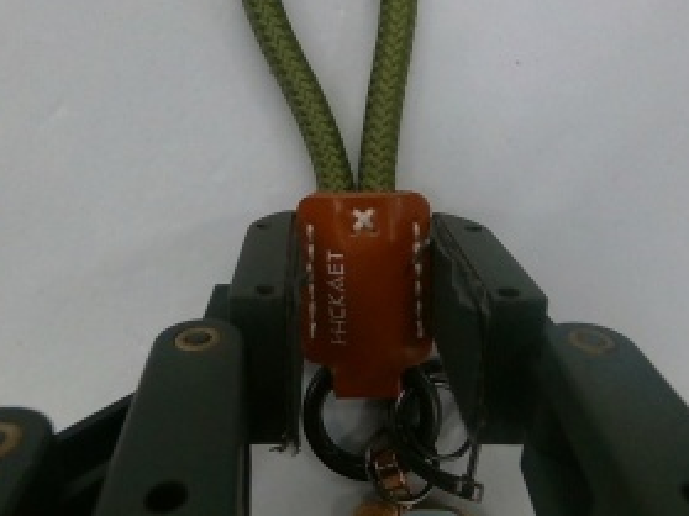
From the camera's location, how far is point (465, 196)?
11.1 centimetres

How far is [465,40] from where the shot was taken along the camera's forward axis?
0.356 ft

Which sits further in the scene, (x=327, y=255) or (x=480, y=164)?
(x=480, y=164)

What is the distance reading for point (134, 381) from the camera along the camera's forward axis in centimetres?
11.1

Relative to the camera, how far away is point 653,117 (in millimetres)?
111

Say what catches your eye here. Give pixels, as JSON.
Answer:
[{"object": "green braided cord", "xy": [379, 141]}]

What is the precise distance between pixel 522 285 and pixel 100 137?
86mm

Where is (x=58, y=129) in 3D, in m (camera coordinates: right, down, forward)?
(-0.058, -0.026, 0.107)

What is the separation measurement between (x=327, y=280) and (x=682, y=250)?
78 millimetres

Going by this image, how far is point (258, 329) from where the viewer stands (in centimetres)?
7.3

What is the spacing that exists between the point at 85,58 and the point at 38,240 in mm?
38

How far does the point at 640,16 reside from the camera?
10.9 cm

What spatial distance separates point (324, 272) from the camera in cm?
8.9

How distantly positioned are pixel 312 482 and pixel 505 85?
3.64 inches

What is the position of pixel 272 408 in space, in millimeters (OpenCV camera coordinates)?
(-10, 21, 76)

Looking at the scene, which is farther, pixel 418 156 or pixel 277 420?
pixel 418 156

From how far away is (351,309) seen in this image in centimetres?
9.0
